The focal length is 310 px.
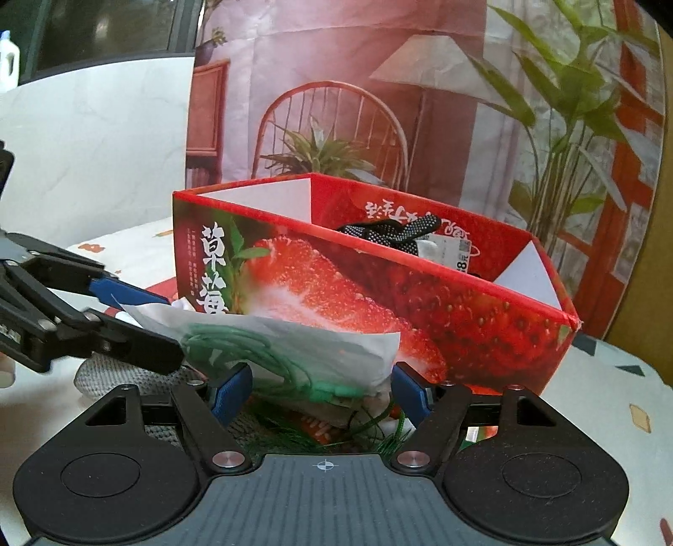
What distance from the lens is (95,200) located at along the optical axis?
3.326 feet

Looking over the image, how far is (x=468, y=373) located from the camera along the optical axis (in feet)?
0.558

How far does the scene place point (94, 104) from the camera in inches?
32.69

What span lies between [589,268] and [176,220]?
0.696m

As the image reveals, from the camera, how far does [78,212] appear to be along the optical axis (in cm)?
99.1

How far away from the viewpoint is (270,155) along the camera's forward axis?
2.566ft

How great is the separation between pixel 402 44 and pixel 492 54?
0.631ft

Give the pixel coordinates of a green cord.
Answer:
[236,340]

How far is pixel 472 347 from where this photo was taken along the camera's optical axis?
0.537 ft

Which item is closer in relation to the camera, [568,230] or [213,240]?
[213,240]

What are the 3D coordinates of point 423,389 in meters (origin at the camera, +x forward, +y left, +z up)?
(0.094, -0.032, -0.031)

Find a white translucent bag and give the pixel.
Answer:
(295, 340)

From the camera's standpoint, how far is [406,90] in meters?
0.541

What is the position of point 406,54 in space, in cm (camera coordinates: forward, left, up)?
(50.3, -17.3, 50.4)

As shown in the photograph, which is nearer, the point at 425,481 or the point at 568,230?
the point at 425,481

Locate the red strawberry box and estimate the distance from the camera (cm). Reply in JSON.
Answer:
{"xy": [463, 319], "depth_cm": 16.1}

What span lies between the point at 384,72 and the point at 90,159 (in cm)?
115.2

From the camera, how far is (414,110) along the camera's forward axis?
0.552m

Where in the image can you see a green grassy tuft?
(295,433)

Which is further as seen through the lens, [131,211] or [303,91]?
[131,211]

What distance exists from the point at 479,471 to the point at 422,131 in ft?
2.149
